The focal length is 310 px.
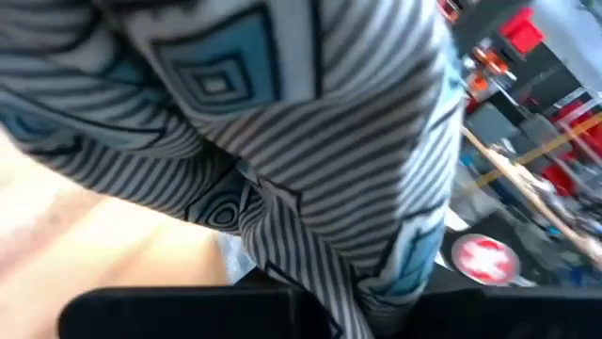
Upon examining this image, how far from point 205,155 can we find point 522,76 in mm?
5000

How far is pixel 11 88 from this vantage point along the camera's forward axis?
0.049 m

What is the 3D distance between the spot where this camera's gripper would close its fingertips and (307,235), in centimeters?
4.0

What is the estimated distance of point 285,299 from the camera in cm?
3.4

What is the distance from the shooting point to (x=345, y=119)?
2.04 inches

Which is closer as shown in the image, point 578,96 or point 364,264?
point 364,264

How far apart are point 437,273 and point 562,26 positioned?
519.7 centimetres

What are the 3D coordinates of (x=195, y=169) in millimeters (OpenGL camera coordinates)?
(-28, 1, -80)

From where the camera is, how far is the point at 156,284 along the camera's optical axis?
0.719 ft

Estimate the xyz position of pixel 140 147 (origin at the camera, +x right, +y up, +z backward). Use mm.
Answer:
(-33, 5, -62)

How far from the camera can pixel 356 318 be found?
70 millimetres

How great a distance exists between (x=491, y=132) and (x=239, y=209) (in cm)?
205.7

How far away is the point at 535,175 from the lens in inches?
89.36

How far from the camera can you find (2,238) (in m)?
0.183

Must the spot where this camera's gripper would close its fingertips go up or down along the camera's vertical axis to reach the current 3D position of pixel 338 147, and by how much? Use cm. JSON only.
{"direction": "up", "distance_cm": 2.3}

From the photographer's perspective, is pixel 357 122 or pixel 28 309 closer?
pixel 357 122

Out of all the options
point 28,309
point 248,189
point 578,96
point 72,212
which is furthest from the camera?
point 578,96

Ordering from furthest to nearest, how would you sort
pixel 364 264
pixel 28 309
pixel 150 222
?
pixel 150 222
pixel 28 309
pixel 364 264

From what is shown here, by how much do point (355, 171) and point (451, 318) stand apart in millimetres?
27

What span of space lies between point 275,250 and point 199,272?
19.8 centimetres

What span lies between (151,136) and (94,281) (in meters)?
0.191

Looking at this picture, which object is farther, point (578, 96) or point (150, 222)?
point (578, 96)

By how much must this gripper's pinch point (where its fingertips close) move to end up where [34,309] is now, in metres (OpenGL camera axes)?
(-0.164, -0.061, -0.064)

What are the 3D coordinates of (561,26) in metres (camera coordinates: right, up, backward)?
(3.208, 1.788, -3.738)

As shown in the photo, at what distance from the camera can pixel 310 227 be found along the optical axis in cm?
6.6

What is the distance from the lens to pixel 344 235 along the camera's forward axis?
0.209 ft

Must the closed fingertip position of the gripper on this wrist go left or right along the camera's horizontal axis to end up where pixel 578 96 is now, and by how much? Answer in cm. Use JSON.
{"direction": "right", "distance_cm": 342.4}
